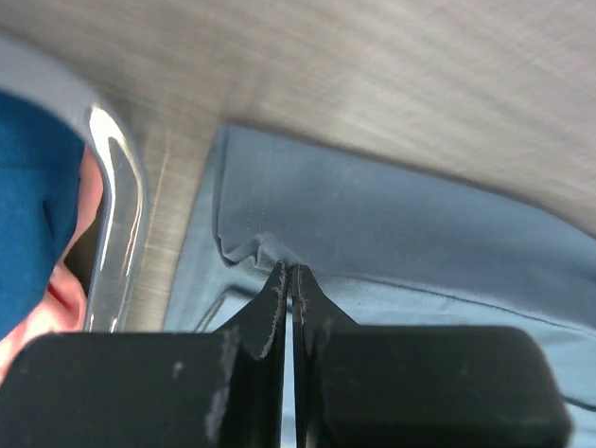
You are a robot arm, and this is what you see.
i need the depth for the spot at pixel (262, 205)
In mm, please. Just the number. 213
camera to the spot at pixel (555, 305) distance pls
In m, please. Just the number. 0.254
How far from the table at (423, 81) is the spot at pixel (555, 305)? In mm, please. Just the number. 183
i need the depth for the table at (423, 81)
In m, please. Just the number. 0.196
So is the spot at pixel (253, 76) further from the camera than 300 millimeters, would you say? No.
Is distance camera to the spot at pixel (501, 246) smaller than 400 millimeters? Yes.
